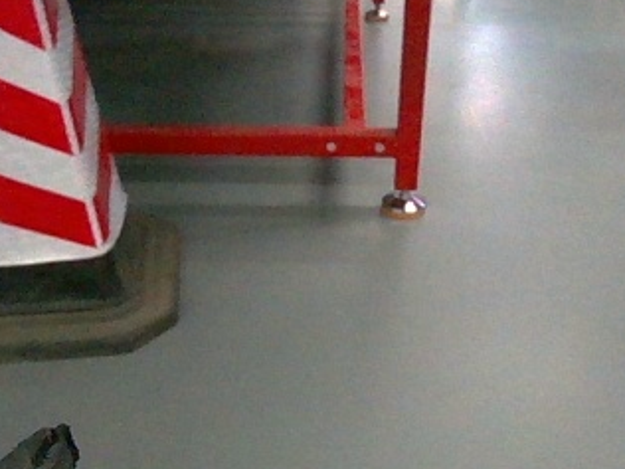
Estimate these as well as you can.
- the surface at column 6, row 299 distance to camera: 1.08 m
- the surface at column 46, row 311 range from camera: 1.09 m
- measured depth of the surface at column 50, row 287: 1.08 m
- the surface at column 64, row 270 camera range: 1.08 m
